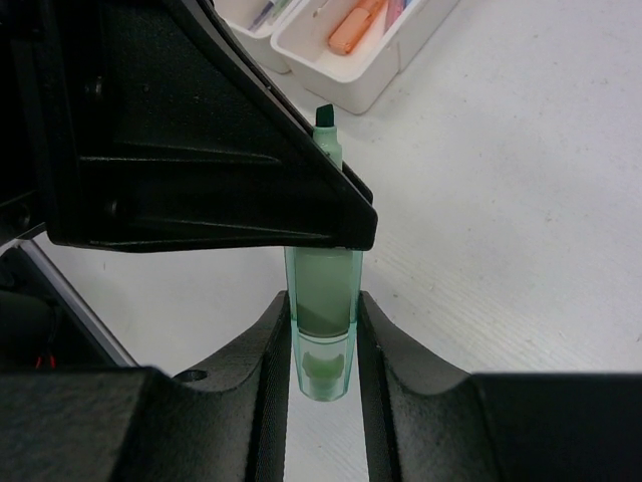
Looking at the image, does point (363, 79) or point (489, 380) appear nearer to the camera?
point (489, 380)

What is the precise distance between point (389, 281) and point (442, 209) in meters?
0.075

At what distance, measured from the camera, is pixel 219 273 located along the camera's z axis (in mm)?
355

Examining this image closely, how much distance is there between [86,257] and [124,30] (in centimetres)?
37.2

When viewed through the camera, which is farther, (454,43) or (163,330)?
(454,43)

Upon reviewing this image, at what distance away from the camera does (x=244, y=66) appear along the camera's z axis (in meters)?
0.095

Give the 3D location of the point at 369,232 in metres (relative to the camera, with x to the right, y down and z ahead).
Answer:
(0.012, -0.004, 0.116)

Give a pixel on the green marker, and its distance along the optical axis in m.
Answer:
(321, 346), 0.142 m

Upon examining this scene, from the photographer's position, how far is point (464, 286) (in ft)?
1.001

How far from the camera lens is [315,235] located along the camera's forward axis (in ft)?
0.376

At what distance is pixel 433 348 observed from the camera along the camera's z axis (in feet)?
0.973

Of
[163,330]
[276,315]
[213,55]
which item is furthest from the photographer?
[163,330]

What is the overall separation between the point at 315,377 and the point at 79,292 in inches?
13.06

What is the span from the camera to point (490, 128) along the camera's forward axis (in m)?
0.341

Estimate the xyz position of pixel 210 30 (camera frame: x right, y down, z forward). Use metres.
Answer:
(-0.028, -0.050, 0.091)

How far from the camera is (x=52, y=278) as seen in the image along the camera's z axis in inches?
15.32

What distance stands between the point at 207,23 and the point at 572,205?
307 mm

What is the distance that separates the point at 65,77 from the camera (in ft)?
0.266
